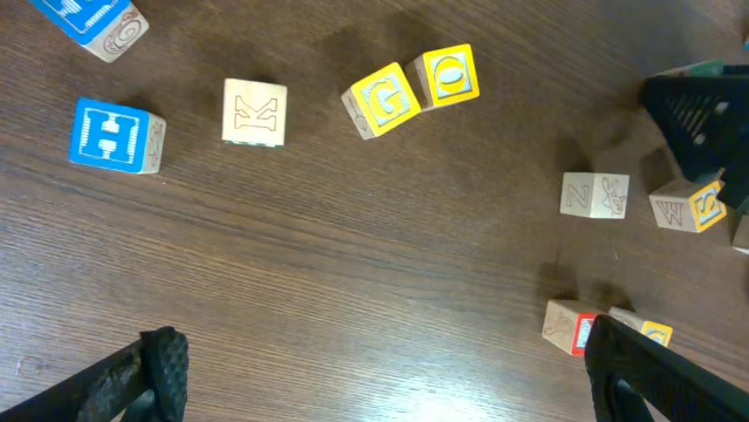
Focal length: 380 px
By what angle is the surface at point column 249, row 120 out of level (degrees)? 0
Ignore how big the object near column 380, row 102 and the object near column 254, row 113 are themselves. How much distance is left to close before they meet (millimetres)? 32
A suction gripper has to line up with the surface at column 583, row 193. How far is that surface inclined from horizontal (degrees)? 88
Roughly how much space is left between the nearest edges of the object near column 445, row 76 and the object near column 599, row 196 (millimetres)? 99
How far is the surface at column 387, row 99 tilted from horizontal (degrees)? 0
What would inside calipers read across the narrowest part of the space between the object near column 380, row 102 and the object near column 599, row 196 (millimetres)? 128
